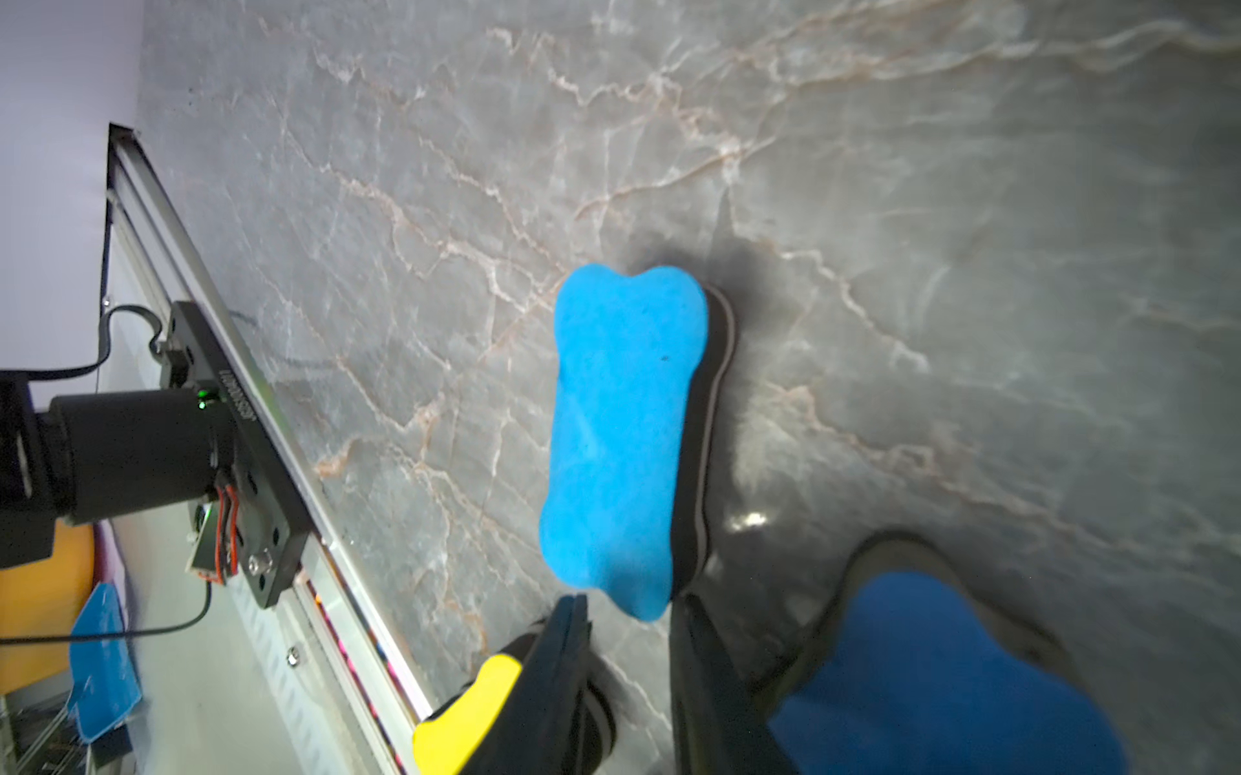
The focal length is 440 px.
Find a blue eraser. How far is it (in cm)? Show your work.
Position in the image: (644, 332)
Edge pixels: (609, 596), (651, 269)
Apparent span = sqrt((651 - 609)**2 + (596 - 269)**2) = 330 px
True span ~ 6.6 cm
Depth = focal length * true span / apparent span = 440 * 6.6 / 330 = 8.8 cm
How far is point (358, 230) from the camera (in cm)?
18.2
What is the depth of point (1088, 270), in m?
0.07
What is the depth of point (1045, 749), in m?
0.06
